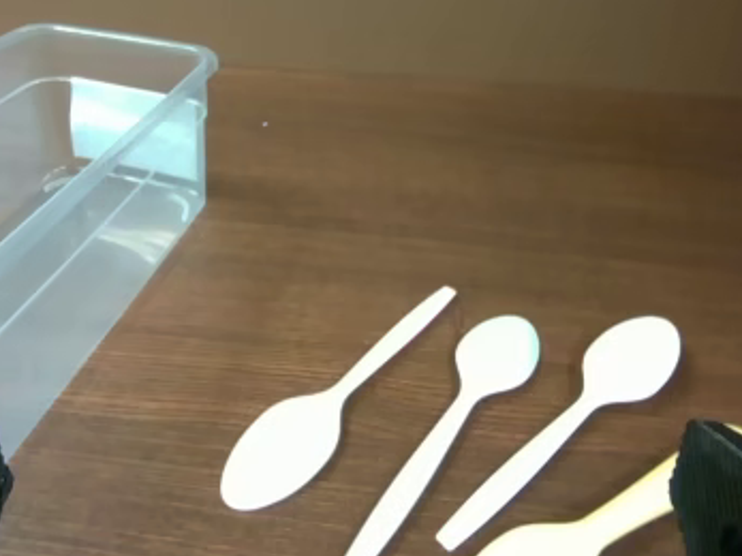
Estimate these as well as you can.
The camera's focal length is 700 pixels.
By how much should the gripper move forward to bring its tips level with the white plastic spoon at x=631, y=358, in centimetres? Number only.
20

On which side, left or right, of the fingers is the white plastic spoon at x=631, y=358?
right

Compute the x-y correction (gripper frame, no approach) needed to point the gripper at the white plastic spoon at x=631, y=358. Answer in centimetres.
14 to the right, 14 down

